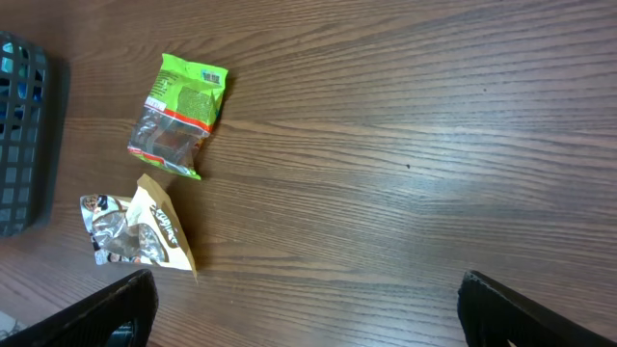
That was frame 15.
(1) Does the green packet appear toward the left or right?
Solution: left
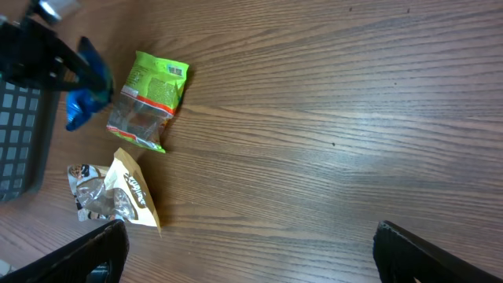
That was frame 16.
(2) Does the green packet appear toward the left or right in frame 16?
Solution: left
